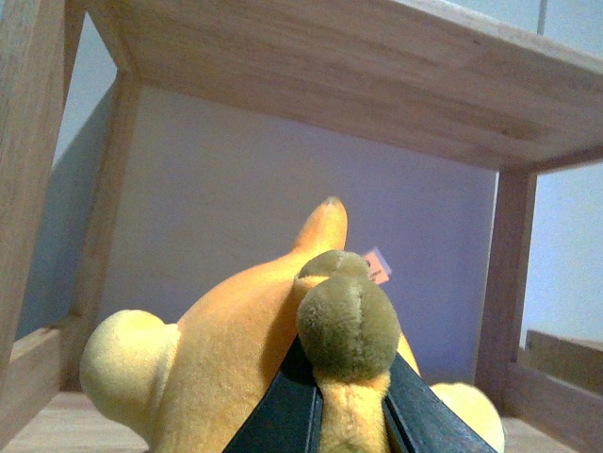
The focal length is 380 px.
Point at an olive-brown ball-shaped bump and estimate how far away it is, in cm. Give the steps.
Pixel: (349, 326)
Edges: (325, 281), (372, 377)
Apparent size = sqrt((372 - 325)^2 + (377 - 281)^2) = 107 px
True size: about 2.1 cm
Distance = focal length * true size / apparent size = 380 * 2.1 / 107 = 7.5 cm
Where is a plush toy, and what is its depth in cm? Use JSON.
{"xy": [183, 382], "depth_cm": 12.5}
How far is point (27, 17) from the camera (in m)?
0.204
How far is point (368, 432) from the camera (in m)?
0.065
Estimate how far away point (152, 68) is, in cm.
42.6
